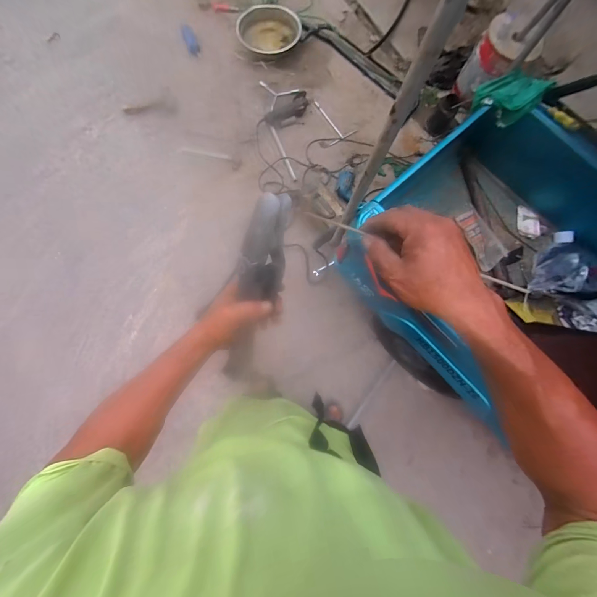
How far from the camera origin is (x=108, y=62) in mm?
1799

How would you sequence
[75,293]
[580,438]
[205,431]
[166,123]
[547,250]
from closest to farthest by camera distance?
1. [580,438]
2. [205,431]
3. [547,250]
4. [75,293]
5. [166,123]

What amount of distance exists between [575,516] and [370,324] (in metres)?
1.200

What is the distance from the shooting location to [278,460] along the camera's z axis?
1.099ft

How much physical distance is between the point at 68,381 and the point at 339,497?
160.2 centimetres

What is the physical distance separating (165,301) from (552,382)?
154.6 centimetres

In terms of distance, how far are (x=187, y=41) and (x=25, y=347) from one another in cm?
196.1

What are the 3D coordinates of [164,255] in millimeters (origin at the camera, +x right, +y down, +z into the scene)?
(-696, -222, 1562)

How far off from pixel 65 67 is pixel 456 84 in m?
2.390

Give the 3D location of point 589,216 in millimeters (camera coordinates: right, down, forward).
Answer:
(1142, -323, 1179)

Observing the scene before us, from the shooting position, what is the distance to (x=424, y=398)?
1.431 m

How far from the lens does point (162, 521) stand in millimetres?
224

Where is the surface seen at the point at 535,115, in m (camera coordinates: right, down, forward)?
(0.831, -0.643, 1.053)

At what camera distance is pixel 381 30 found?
2013 mm

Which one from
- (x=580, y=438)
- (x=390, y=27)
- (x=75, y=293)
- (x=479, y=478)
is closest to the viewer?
(x=580, y=438)

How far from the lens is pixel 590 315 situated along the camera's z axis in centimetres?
111.7

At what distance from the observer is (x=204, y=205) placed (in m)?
1.622

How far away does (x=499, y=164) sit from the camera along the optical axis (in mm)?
1269

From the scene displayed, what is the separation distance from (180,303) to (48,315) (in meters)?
0.656

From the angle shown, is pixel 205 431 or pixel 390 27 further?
pixel 390 27

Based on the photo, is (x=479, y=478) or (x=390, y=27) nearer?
(x=479, y=478)

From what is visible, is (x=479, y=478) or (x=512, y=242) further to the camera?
(x=479, y=478)

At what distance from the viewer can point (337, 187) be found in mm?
1606
